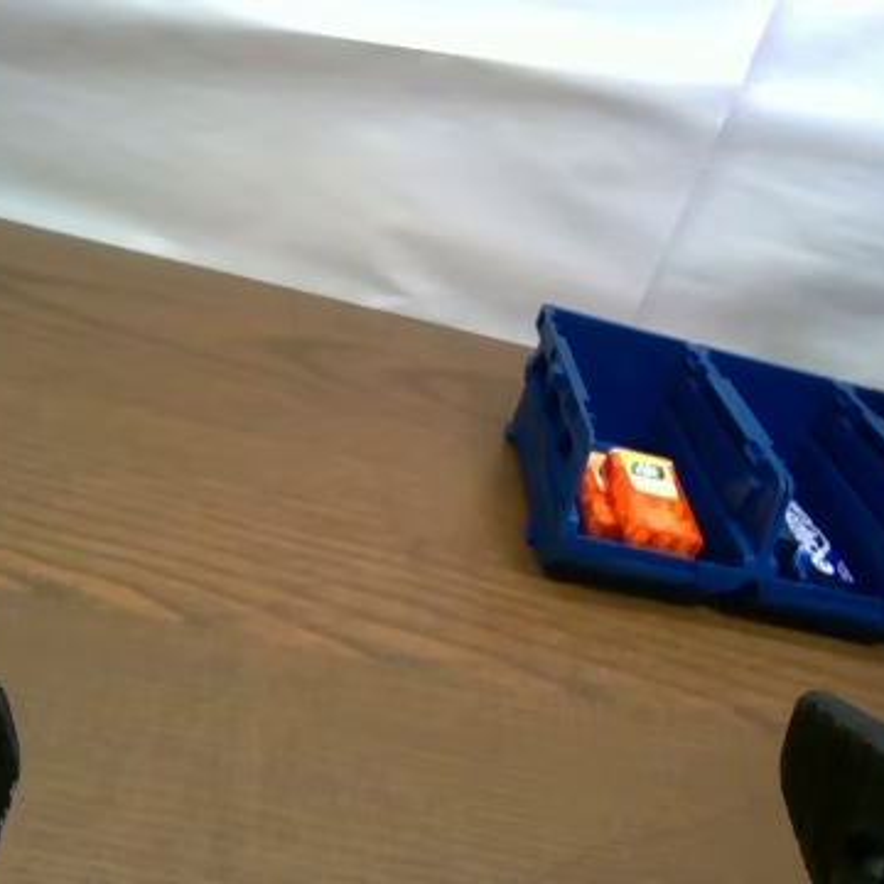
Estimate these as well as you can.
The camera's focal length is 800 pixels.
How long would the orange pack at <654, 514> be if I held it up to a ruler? My estimate is 5.5 cm.
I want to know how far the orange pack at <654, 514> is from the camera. The depth is 38.1 cm.
